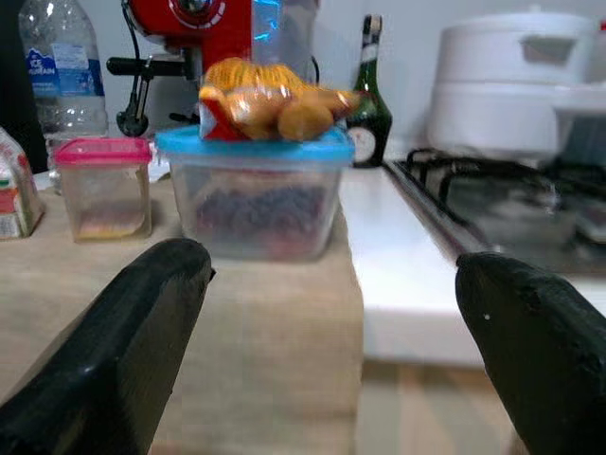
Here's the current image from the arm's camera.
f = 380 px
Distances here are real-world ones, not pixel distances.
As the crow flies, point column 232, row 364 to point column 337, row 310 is 6 centimetres.
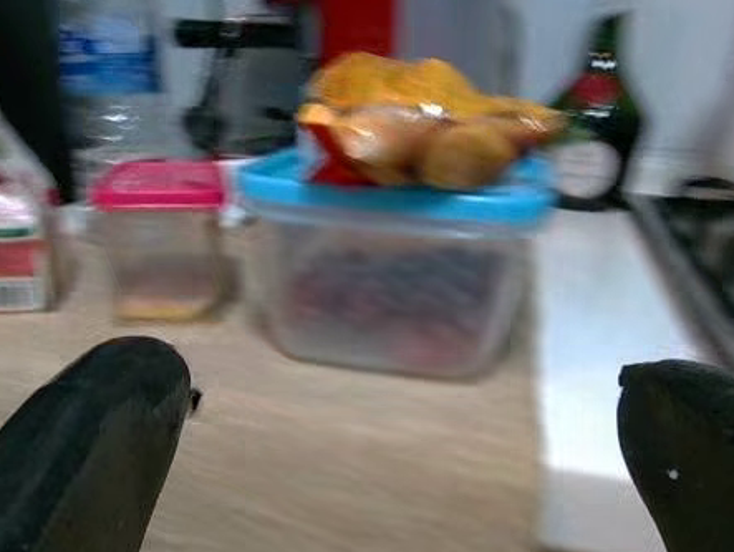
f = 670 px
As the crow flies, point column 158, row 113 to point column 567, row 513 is 36 centimetres.
